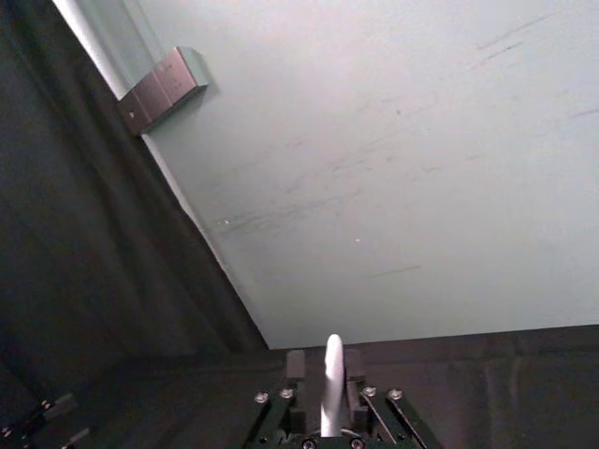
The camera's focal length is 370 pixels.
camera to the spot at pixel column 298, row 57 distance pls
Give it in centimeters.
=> 68.8
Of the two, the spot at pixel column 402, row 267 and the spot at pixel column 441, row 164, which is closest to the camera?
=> spot at pixel column 441, row 164
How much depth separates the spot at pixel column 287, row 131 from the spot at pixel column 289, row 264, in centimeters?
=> 14.7
